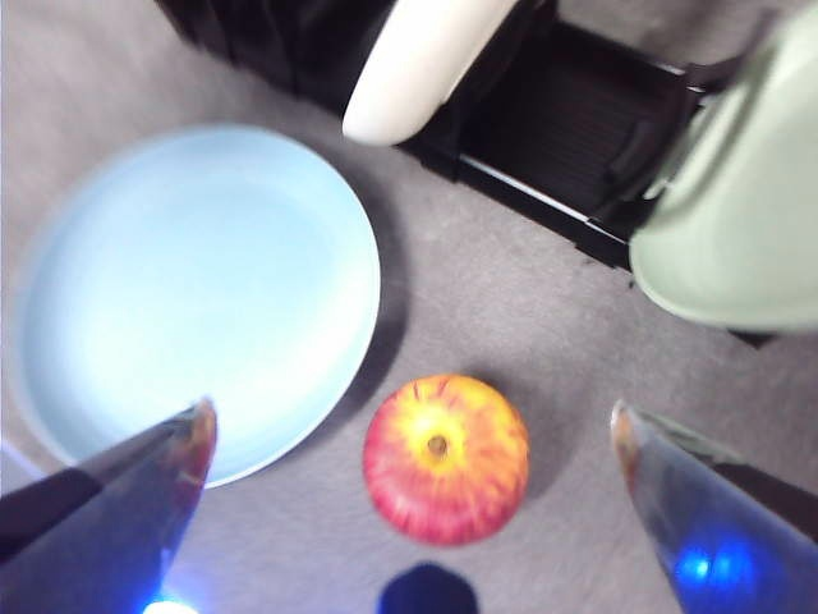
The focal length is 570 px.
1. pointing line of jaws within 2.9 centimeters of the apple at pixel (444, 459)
No.
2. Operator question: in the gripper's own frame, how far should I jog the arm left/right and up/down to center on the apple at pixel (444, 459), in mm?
Right by 10 millimeters and down by 64 millimeters.
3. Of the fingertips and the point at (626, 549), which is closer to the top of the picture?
The fingertips.
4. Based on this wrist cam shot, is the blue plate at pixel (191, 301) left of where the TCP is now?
Yes.
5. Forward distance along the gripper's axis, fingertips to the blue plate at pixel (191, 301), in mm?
Approximately 185 millimeters.
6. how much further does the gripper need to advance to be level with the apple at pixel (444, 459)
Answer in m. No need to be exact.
Approximately 0.07 meters.
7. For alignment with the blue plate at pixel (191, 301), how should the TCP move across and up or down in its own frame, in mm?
Left by 126 millimeters and down by 42 millimeters.
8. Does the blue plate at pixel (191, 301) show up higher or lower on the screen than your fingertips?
Higher.
